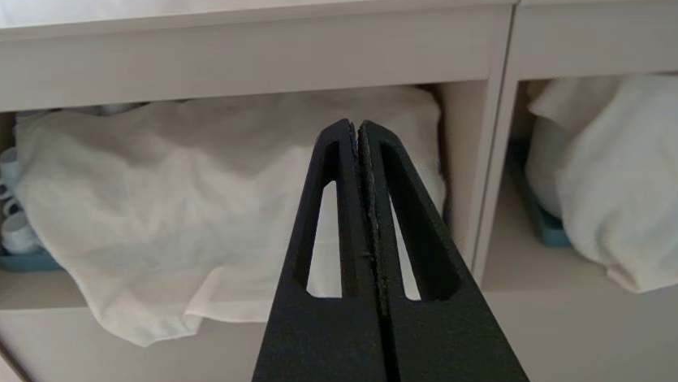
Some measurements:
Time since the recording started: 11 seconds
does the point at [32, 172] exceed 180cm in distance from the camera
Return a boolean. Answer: False
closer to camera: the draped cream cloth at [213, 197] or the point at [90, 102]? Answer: The point at [90, 102].
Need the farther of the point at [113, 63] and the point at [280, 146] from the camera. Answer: The point at [280, 146].
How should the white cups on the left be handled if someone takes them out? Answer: Gently, one at a time
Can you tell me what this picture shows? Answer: A black two-fingered gripper points toward pale shelves where cream cloths are draped over the contents, with some white cups visible at the left.
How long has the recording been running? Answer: It has been running for 11 seconds.
